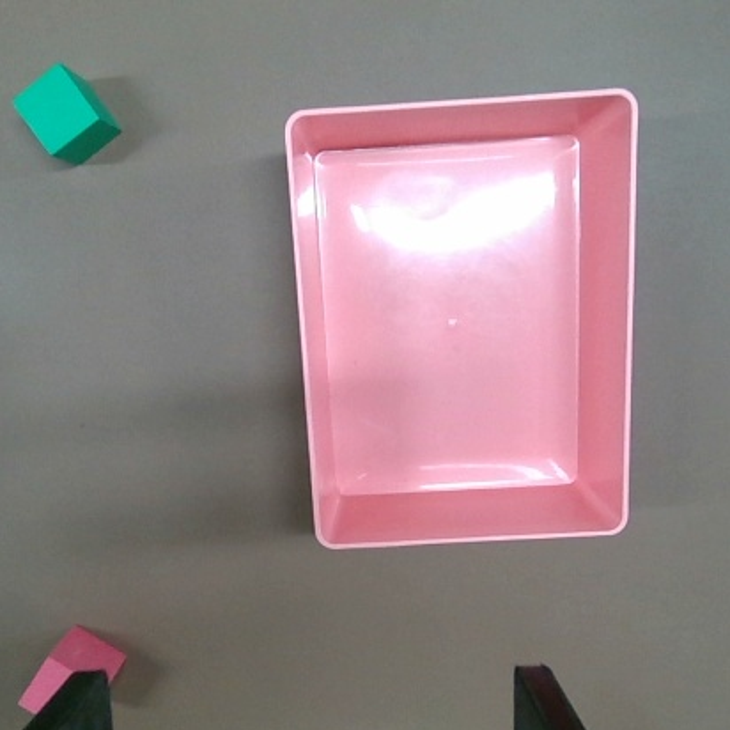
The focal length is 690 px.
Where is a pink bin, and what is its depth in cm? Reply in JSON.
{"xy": [603, 319], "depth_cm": 53.4}
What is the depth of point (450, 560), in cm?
64.2
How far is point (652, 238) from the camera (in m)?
0.569
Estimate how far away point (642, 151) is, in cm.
55.4
